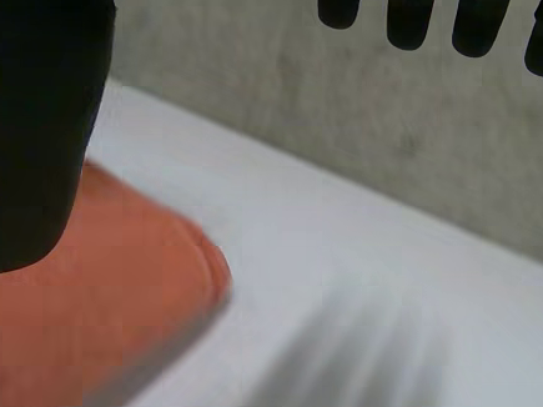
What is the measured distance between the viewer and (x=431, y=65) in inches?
22.29

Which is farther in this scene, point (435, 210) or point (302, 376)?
point (435, 210)

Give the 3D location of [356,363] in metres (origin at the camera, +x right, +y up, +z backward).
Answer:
(0.053, -0.100, -0.299)

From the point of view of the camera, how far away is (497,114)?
0.547 metres

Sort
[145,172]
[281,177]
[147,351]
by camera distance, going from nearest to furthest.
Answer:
1. [147,351]
2. [145,172]
3. [281,177]

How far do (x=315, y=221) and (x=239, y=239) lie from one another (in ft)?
0.344

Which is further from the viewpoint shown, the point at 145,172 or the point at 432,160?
the point at 432,160

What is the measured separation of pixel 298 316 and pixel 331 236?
14.4cm

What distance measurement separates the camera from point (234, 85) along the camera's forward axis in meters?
0.688

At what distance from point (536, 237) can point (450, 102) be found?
191 mm

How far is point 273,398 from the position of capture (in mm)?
258

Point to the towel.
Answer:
(49, 338)

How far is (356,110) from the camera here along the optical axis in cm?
62.0

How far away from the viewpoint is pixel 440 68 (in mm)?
563

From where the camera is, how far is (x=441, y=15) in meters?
0.546

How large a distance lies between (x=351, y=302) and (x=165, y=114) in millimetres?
428

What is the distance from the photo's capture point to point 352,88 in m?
0.615

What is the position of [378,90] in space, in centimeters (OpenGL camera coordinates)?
(13.2, 13.9, -60.0)
